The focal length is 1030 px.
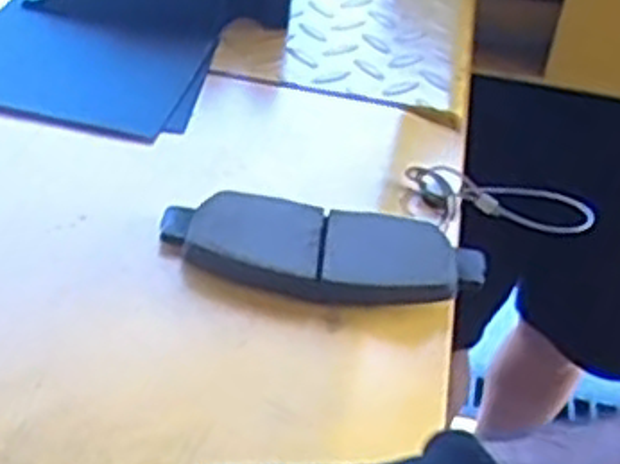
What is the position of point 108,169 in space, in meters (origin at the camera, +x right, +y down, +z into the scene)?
(-0.101, -0.031, 0.510)

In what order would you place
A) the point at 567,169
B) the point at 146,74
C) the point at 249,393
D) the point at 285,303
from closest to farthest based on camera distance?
the point at 249,393
the point at 285,303
the point at 146,74
the point at 567,169

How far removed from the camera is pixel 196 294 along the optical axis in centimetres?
44.7

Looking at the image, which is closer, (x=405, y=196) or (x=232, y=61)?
(x=405, y=196)

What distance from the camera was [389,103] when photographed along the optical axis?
59.8 cm

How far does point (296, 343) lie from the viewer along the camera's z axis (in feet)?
1.40

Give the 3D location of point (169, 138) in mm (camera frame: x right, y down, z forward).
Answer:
(-75, -49, 542)

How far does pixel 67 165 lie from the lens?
20.07 inches

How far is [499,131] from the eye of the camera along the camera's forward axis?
1319 mm

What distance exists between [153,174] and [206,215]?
0.06 m

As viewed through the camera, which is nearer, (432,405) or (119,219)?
(432,405)

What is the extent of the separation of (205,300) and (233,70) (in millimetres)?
205

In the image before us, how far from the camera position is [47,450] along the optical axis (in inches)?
14.33

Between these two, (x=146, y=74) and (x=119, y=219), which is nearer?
(x=119, y=219)

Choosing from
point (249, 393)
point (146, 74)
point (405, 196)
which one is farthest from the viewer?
point (146, 74)

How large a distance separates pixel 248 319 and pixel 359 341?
0.05m

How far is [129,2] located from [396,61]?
0.564 feet

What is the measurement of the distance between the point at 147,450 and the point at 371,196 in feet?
0.68

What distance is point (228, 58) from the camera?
0.62m

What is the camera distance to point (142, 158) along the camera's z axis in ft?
1.72

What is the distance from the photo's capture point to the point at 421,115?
23.67 inches

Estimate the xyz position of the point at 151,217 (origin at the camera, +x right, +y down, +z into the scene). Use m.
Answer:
(-0.074, -0.007, 0.478)

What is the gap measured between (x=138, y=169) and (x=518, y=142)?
88.6 centimetres
